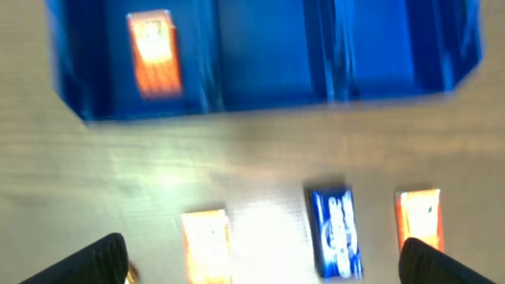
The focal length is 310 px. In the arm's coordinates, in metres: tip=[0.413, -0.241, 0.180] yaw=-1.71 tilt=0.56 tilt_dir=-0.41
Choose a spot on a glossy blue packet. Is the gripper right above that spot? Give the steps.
Glossy blue packet: pixel (330, 203)
Where the gripper would land: (234, 195)
Offset right in the image ≈ 0.081 m
Offset up in the image ≈ -0.005 m
Image right, in the arm's axes = (cos(yaw), sin(yaw)) = (cos(-1.71), sin(-1.71)) = (-0.139, -0.990)
Image up, in the arm's axes = (-sin(yaw), cos(yaw)) = (0.990, -0.139)
Move = offset right × image right + offset up × image up = 0.081 × (-0.139, -0.990) + (-0.005) × (0.990, -0.139) = (-0.016, -0.079) m
Goal = tip + move = (0.413, -0.241) + (-0.016, -0.079) = (0.397, -0.320) m
Distance to move = √((-0.016)² + (-0.079)²) = 0.081 m
Lined up (within 0.02 m)? 0.081 ≥ 0.02, so no
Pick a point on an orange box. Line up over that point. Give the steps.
Orange box: pixel (153, 31)
Where the gripper would land: (234, 195)
Offset right in the image ≈ -0.066 m
Offset up in the image ≈ 0.127 m
Image right, in the arm's axes = (cos(yaw), sin(yaw)) = (cos(-1.71), sin(-1.71)) = (-0.139, -0.990)
Image up, in the arm's axes = (-sin(yaw), cos(yaw)) = (0.990, -0.139)
Move = offset right × image right + offset up × image up = -0.066 × (-0.139, -0.990) + 0.127 × (0.990, -0.139) = (0.135, 0.048) m
Goal = tip + move = (0.413, -0.241) + (0.135, 0.048) = (0.548, -0.193) m
Distance to move = √(0.135² + 0.048²) = 0.143 m
Already lined up (within 0.02 m)? 0.143 ≥ 0.02, so no
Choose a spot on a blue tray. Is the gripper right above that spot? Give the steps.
Blue tray: pixel (300, 35)
Where the gripper would land: (234, 195)
Offset right in the image ≈ 0.056 m
Offset up in the image ≈ 0.146 m
Image right, in the arm's axes = (cos(yaw), sin(yaw)) = (cos(-1.71), sin(-1.71)) = (-0.139, -0.990)
Image up, in the arm's axes = (-sin(yaw), cos(yaw)) = (0.990, -0.139)
Move = offset right × image right + offset up × image up = 0.056 × (-0.139, -0.990) + 0.146 × (0.990, -0.139) = (0.137, -0.076) m
Goal = tip + move = (0.413, -0.241) + (0.137, -0.076) = (0.550, -0.317) m
Distance to move = √(0.137² + (-0.076)²) = 0.157 m
Lined up (within 0.02 m)? 0.157 ≥ 0.02, so no
